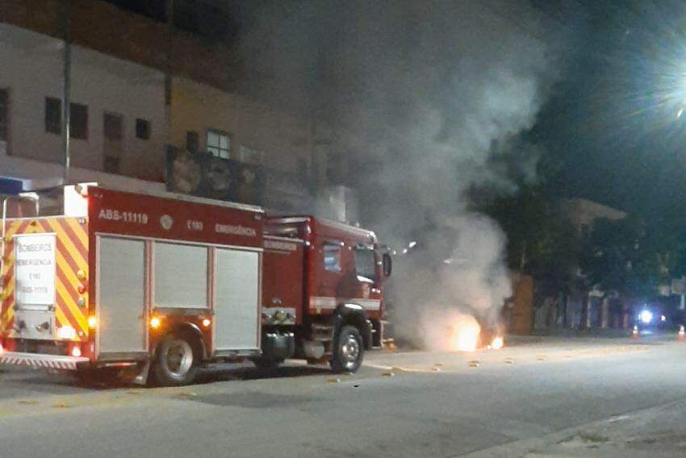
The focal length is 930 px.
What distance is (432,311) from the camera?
2548 centimetres

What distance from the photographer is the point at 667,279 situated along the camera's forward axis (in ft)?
162

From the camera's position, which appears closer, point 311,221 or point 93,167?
point 311,221

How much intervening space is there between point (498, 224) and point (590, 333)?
13.5 meters

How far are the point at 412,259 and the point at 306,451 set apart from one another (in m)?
17.0

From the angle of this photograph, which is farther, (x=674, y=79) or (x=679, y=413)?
(x=674, y=79)

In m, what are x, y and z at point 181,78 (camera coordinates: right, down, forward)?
(-4.24, -3.94, 24.36)

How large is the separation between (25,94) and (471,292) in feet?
42.0

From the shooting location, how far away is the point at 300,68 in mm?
25859

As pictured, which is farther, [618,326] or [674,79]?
[618,326]

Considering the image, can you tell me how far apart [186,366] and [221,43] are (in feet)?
48.8

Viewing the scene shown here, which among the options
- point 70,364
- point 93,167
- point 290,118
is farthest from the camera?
point 290,118

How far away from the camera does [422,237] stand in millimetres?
25344

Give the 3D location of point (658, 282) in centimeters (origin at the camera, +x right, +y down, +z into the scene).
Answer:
(1589, 270, 4678)

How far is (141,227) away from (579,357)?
13075 mm

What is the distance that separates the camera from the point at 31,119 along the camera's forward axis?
2017 cm

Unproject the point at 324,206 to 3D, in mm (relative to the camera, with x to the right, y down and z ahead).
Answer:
(-562, -681, 27547)

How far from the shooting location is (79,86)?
2144 centimetres

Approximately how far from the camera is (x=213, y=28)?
26938mm

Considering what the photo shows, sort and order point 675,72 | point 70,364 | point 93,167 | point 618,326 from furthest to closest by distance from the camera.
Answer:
point 618,326
point 93,167
point 675,72
point 70,364

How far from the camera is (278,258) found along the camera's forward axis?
50.3 ft

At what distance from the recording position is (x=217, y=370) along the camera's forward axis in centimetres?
1658

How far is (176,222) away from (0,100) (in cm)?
834
